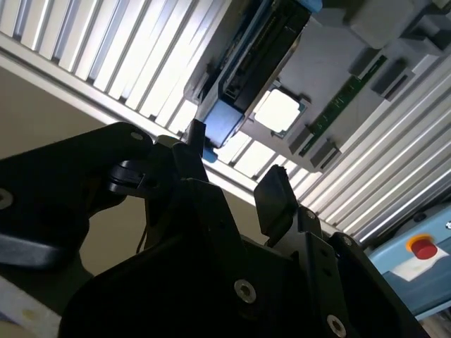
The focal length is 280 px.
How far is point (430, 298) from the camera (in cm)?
47.7
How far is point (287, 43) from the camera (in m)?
0.156
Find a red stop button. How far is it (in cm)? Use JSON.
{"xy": [423, 248], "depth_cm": 38.0}
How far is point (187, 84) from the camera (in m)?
0.315
